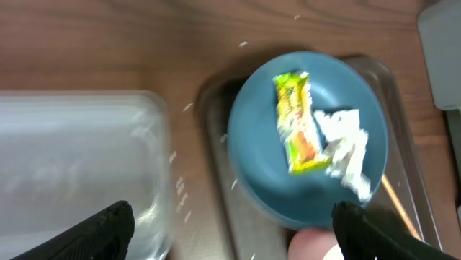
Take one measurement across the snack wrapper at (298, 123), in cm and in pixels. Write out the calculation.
Physical span: about 12.6 cm
Opposite edges: (286, 73), (309, 169)
Apparent span = sqrt((309 - 286)^2 + (169 - 73)^2) = 99 px
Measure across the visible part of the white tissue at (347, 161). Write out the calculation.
Physical span: about 10.4 cm
Opposite edges: (337, 112), (355, 193)
Apparent span = sqrt((355 - 337)^2 + (193 - 112)^2) = 83 px
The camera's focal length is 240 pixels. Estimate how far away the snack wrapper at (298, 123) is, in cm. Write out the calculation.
Depth = focal length * physical span / apparent span = 240 * 12.6 / 99 = 30.5 cm
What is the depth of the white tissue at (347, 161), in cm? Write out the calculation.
Depth = focal length * physical span / apparent span = 240 * 10.4 / 83 = 30.1 cm
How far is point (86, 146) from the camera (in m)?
0.26
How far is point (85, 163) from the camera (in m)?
0.26
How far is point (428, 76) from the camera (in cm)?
38.3
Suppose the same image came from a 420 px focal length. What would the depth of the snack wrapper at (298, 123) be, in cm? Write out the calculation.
Depth = focal length * physical span / apparent span = 420 * 12.6 / 99 = 53.5 cm
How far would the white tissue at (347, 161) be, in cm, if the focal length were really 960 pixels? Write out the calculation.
Depth = focal length * physical span / apparent span = 960 * 10.4 / 83 = 120.3 cm
